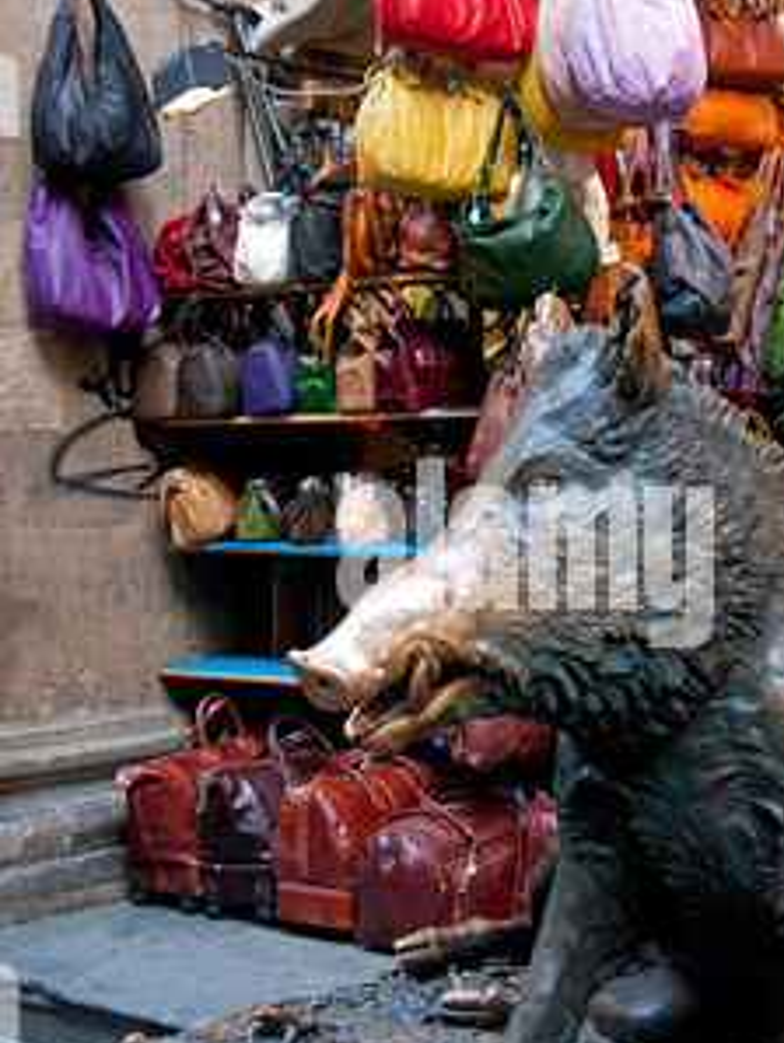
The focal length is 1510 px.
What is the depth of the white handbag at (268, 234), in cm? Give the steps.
Endpoints: (268, 191), (260, 289)
Physical span ≈ 37.0 cm
Span in the image = √((268 - 260)² + (289 - 191)²) = 98 px
Depth = focal length × physical span / span in the image = 1510 × 37.0 / 98 = 570.1 cm
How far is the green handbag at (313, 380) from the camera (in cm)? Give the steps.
Endpoints: (310, 354), (308, 414)
Physical span ≈ 22.2 cm
Span in the image = √((310 - 308)² + (414 - 354)²) = 60 px
Depth = focal length × physical span / span in the image = 1510 × 22.2 / 60 = 558.7 cm
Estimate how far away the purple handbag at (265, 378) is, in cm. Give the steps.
Endpoints: (268, 337), (268, 416)
Physical span ≈ 29.6 cm
Span in the image = 416 - 337 = 79 px
Depth = focal length × physical span / span in the image = 1510 × 29.6 / 79 = 565.8 cm
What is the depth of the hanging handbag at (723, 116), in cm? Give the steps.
Endpoints: (682, 122), (779, 130)
Physical span ≈ 32.4 cm
Span in the image = √((779 - 682)² + (130 - 122)²) = 97 px
Depth = focal length × physical span / span in the image = 1510 × 32.4 / 97 = 504.4 cm
